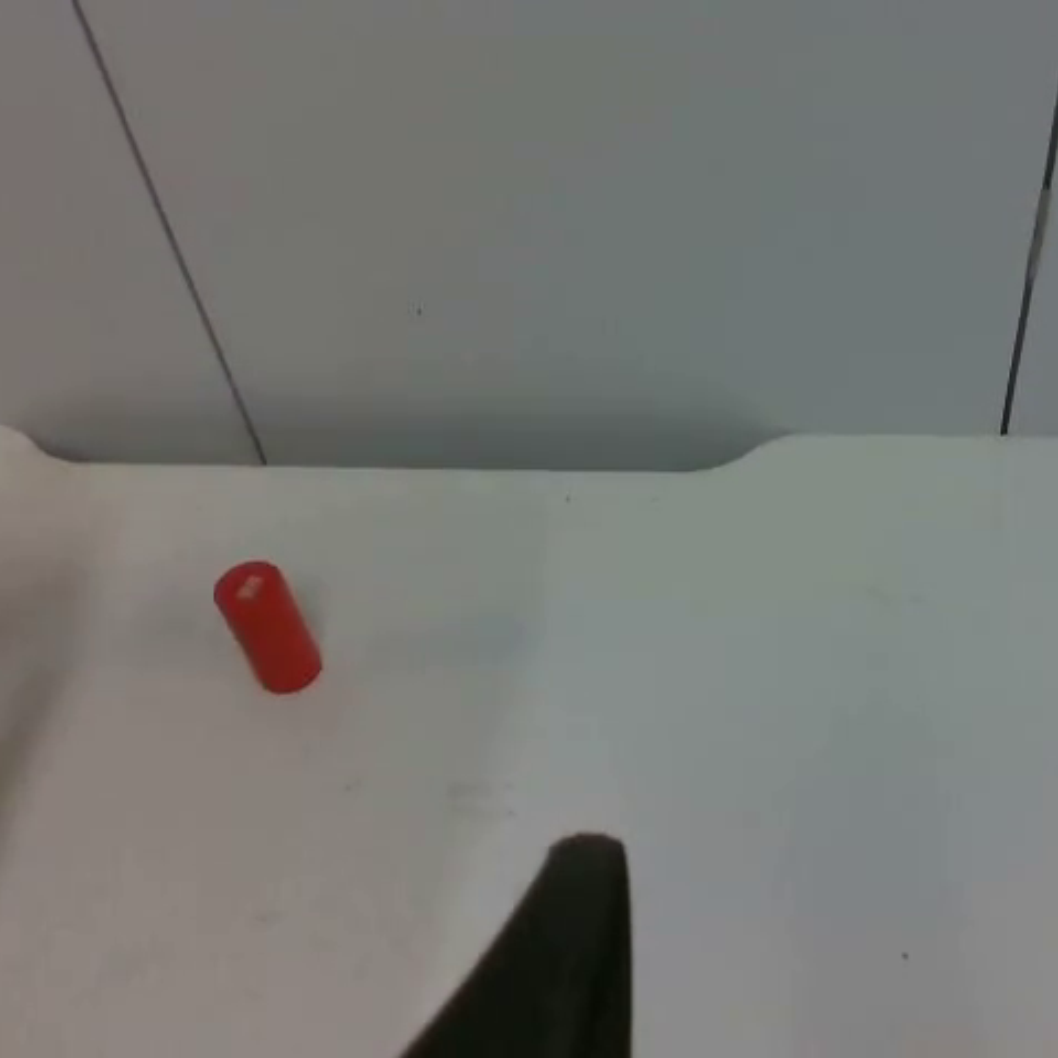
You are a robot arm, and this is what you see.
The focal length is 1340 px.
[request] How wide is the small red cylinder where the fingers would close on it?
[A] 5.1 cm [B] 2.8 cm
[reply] B
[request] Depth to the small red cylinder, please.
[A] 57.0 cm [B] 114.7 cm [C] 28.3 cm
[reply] A
